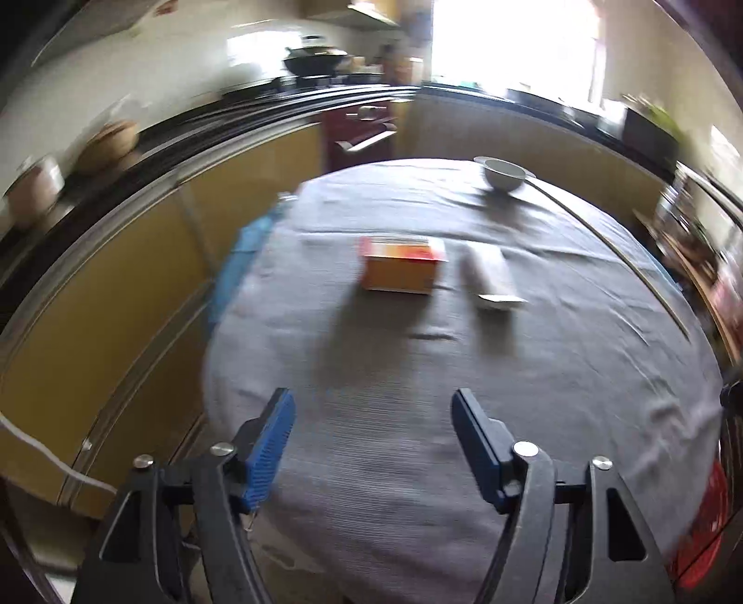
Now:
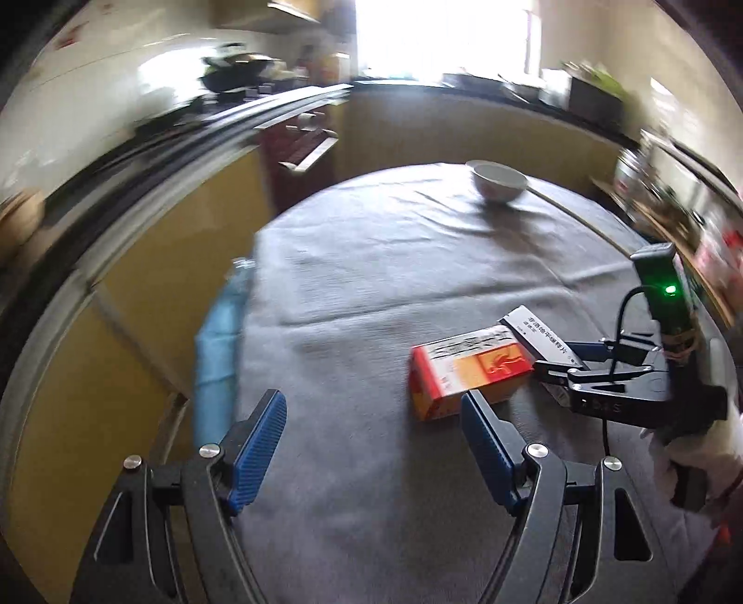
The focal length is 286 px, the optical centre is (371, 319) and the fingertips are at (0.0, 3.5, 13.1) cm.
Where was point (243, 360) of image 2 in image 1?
[265, 243]
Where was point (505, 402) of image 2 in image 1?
[427, 295]
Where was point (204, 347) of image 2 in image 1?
[243, 235]
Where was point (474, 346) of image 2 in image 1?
[403, 242]
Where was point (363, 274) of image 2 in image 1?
[365, 213]
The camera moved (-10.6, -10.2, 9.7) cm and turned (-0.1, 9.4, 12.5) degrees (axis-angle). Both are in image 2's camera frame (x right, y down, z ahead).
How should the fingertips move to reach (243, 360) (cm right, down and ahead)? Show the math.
In image 1: (265, 243)
Lens distortion: too large to triangulate
Estimated depth ≈ 23.8 cm
Right of the camera ≈ -11.5 cm
Down from the camera ≈ 3.7 cm
Offset = (right, down, depth) - fingertips = (-11.5, 3.7, 23.8) - (0.0, 3.5, 13.1) = (-11.5, 0.2, 10.7) cm
Between the fingers? no
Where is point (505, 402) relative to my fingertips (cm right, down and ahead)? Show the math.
In image 1: (427, 295)
Lens distortion: too large to triangulate
Estimated depth ≈ 21.5 cm
Right of the camera ≈ 11.3 cm
Down from the camera ≈ 7.1 cm
Offset = (right, down, depth) - fingertips = (11.3, 7.1, 21.5) - (0.0, 3.5, 13.1) = (11.3, 3.6, 8.4) cm
Between the fingers? no
